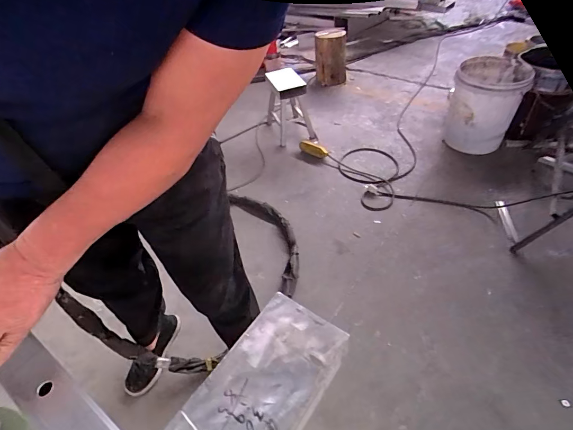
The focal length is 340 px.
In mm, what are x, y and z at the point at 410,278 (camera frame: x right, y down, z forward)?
(435, 225, 1194)

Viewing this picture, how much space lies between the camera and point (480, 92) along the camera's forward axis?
1.34 meters

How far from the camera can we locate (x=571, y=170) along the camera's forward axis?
113.2cm

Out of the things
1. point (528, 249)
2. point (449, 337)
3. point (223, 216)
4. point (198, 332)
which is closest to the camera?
point (223, 216)

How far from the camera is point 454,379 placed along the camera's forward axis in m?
0.98

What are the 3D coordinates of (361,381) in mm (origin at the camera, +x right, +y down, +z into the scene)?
(220, 484, 990)

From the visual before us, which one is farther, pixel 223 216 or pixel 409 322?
pixel 409 322

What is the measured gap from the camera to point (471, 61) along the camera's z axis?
1.52m

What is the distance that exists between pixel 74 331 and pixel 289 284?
71.5 centimetres

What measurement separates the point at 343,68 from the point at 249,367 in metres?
2.12

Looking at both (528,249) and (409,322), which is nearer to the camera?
(409,322)

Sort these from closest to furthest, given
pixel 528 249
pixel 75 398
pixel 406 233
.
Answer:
pixel 75 398 → pixel 406 233 → pixel 528 249

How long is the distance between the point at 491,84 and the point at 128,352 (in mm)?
1603

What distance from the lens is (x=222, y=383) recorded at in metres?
0.41

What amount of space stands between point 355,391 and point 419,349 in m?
0.24

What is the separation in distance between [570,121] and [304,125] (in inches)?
46.04

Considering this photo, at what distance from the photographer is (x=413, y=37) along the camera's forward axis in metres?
2.42

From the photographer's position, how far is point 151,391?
3.392ft

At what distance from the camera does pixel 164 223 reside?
1.748 feet

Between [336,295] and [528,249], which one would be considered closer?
[336,295]

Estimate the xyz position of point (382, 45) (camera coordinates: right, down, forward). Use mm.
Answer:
(684, -1211, 2428)

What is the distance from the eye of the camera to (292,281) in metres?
1.20

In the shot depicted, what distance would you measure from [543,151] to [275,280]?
119.7 centimetres
